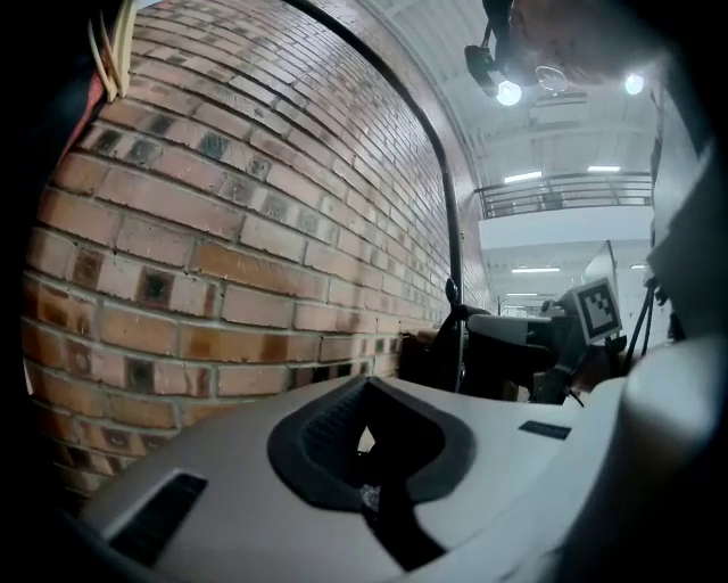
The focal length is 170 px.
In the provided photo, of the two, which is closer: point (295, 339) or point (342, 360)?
point (295, 339)

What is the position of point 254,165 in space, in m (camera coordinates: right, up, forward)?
(-0.204, 0.230, 0.241)

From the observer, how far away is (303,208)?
0.32 meters

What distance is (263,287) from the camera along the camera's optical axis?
269 mm

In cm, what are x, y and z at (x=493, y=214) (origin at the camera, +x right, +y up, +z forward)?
(315.2, 189.8, 347.8)

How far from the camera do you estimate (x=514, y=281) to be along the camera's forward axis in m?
4.46

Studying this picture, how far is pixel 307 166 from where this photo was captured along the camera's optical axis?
32.4 centimetres

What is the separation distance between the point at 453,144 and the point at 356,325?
3080 mm

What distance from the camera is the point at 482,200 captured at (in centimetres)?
356.0

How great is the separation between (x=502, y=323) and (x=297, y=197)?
0.40 meters

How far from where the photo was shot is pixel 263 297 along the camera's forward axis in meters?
0.27

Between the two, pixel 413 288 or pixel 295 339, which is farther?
pixel 413 288

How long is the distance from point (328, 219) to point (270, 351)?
29.9 centimetres

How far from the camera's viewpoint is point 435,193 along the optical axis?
962 mm

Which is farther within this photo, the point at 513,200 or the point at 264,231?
the point at 513,200

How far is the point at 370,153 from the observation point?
1.598 feet

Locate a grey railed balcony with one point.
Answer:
[562, 197]

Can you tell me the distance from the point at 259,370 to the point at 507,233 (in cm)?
458.4
